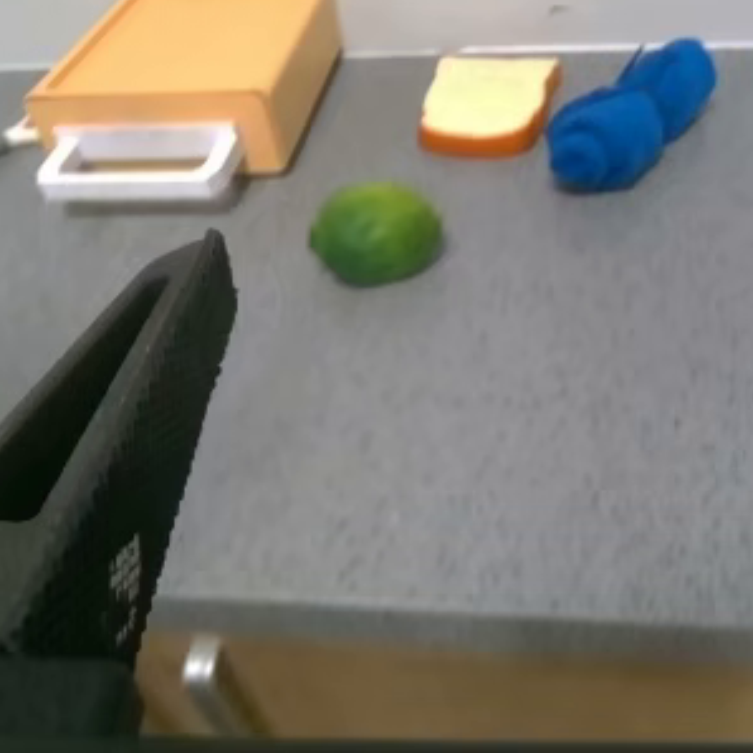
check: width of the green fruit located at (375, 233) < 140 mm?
yep
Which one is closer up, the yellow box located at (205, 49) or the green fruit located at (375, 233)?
the green fruit
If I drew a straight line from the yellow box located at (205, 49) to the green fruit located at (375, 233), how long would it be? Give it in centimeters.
approximately 27.2 cm
